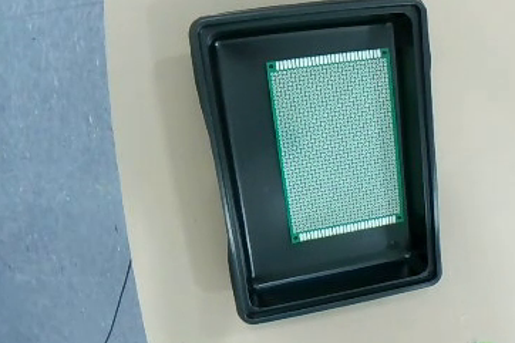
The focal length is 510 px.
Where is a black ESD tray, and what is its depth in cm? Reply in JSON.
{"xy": [285, 278], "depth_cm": 34.5}
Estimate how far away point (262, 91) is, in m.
0.31
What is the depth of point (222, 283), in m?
0.34
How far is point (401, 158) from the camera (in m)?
0.34
